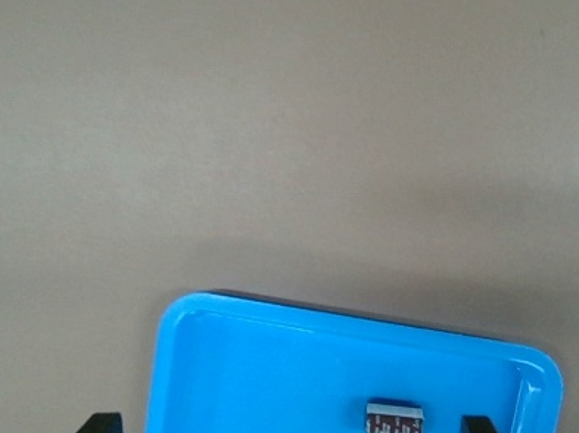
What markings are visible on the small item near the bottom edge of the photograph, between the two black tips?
It has small, light-coloured markings on a dark brown face.
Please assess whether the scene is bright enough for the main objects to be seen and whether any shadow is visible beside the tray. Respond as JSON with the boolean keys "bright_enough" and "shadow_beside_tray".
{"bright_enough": true, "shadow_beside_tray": true}
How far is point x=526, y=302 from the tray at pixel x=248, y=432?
Approx. 10.4 inches.
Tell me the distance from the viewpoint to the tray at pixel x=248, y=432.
Approx. 19.6 inches.
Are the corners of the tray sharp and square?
No, the visible corners of the tray are rounded.
